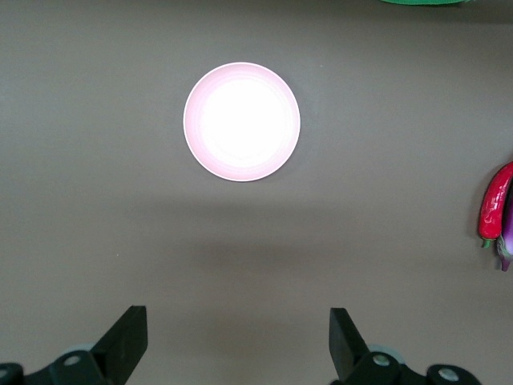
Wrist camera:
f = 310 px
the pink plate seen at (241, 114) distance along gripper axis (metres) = 0.39
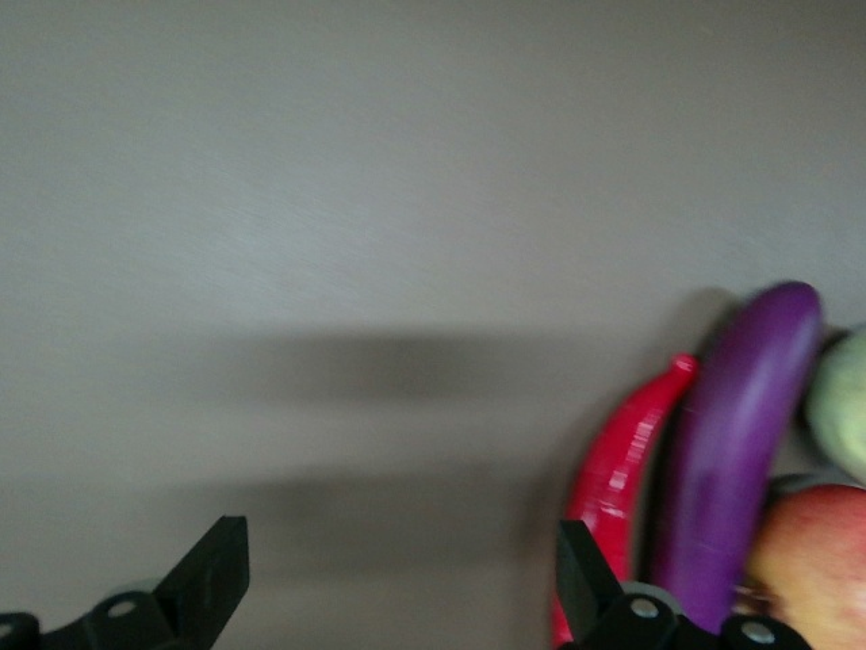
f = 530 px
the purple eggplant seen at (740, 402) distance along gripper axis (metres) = 0.05
